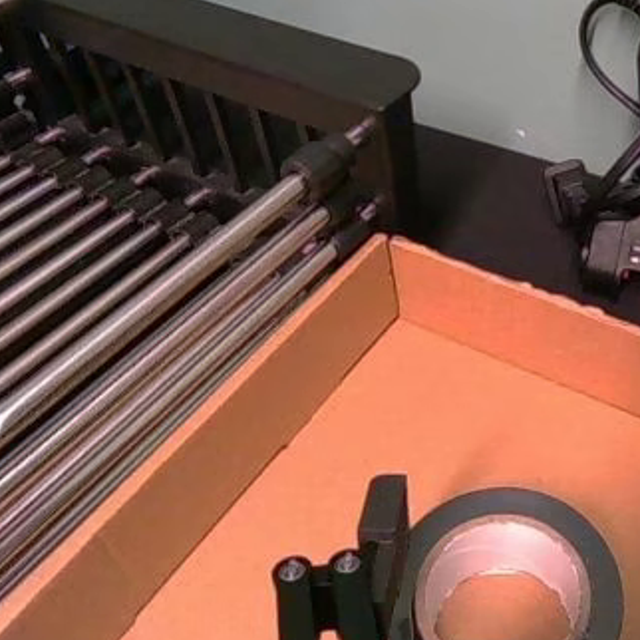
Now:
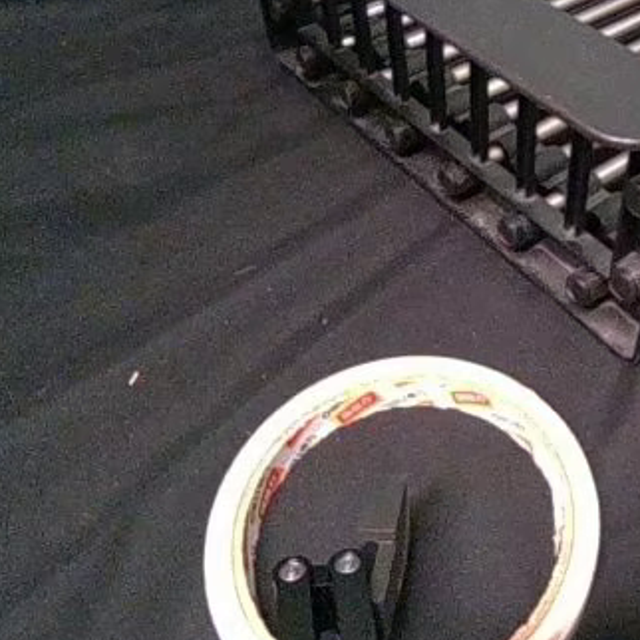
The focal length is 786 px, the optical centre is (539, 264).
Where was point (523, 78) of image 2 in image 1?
out of view
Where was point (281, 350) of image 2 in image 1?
out of view
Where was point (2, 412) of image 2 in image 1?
out of view
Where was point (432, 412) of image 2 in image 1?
out of view
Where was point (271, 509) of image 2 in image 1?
out of view
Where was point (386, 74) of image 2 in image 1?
out of view
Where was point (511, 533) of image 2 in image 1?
out of view
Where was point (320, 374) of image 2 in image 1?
out of view
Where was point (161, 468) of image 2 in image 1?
out of view
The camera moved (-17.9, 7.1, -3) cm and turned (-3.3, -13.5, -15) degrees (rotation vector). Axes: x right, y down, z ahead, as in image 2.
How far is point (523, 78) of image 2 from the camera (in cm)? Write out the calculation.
Same point in image 1: out of view, so can't triangulate
Depth by eye ≈ 17.9 cm
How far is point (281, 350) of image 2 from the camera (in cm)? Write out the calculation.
Same point in image 1: out of view, so can't triangulate
Depth by eye ≈ 23.1 cm
